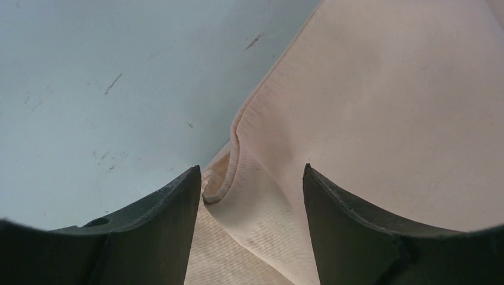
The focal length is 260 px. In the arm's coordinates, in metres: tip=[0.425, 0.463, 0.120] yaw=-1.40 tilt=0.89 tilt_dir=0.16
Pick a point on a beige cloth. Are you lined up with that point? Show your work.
Beige cloth: pixel (375, 105)
Going straight down, the gripper lands at: (251, 159)
Gap right in the picture ≈ 0.118 m
Gap up in the picture ≈ 0.052 m
Picture right, in the arm's axes = (cos(yaw), sin(yaw)) = (cos(-1.40), sin(-1.40)) = (0.170, -0.985)
Picture up, in the arm's axes = (-sin(yaw), cos(yaw)) = (0.985, 0.170)
Move = gap right × picture right + gap up × picture up = 0.118 × (0.170, -0.985) + 0.052 × (0.985, 0.170) = (0.071, -0.107) m
Goal = tip + move = (0.425, 0.463) + (0.071, -0.107) = (0.496, 0.356) m
Distance to move = √(0.071² + (-0.107)²) = 0.128 m
Lined up (within 0.02 m)? 0.128 ≥ 0.02, so no
